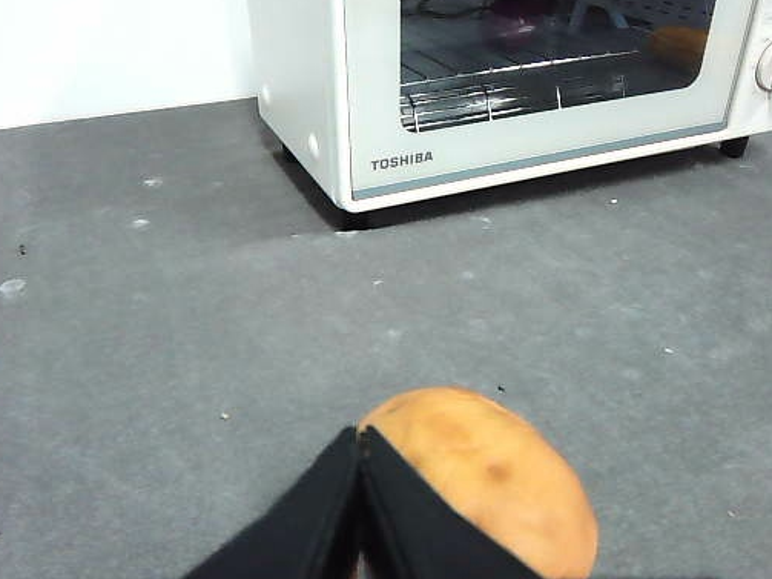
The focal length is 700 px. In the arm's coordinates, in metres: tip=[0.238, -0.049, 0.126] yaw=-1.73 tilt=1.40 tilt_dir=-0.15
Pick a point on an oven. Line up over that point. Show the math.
Oven: at (533, 65)
Where the gripper would land: below the image
Gap right in the image ≈ 0.108 m
Gap up in the image ≈ 0.364 m
Image right, in the arm's axes = (cos(yaw), sin(yaw)) = (cos(-1.73), sin(-1.73)) = (-0.159, -0.987)
Image up, in the arm's axes = (-sin(yaw), cos(yaw)) = (0.987, -0.159)
Move = gap right · image right + gap up · image up = 0.108 · (-0.159, -0.987) + 0.364 · (0.987, -0.159) = (0.342, -0.164) m
New position = tip + move = (0.238, -0.049) + (0.342, -0.164) = (0.580, -0.213) m
Length of the move = √(0.342² + (-0.164)²) = 0.379 m
Lined up already (within 0.02 m)? 0.379 ≥ 0.02, so no
